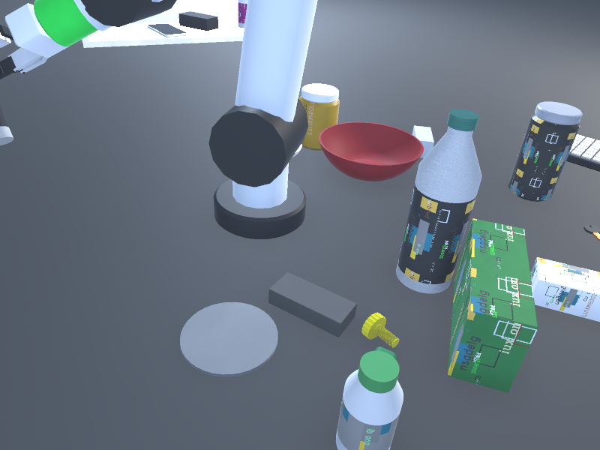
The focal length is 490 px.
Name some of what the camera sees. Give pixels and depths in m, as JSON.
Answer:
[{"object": "bottle", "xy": [440, 207], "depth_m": 0.528}, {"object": "jar", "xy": [319, 111], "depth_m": 0.872}, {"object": "coaster", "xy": [229, 339], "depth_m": 0.508}, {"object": "bowl", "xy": [370, 150], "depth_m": 0.904}]

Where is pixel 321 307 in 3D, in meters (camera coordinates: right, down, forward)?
(0.023, 0.090, 0.532)

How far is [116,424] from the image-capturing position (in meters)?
0.424

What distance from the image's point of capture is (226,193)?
696mm

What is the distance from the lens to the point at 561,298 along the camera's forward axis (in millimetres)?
571

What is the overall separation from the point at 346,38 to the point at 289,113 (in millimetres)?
1233

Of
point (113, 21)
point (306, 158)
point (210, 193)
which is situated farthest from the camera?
point (306, 158)

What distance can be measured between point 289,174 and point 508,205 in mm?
362

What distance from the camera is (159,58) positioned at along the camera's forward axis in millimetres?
1372

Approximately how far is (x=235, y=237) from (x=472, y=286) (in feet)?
1.074

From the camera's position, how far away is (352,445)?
15.51 inches

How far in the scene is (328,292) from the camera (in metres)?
0.552

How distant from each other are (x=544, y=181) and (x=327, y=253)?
0.392m

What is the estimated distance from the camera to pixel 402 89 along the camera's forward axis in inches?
49.77

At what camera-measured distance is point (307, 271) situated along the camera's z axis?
616 millimetres

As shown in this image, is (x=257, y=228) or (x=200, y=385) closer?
(x=200, y=385)

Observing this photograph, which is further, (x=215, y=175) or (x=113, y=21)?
(x=215, y=175)

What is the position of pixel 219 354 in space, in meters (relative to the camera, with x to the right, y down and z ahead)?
(-0.081, 0.131, 0.491)
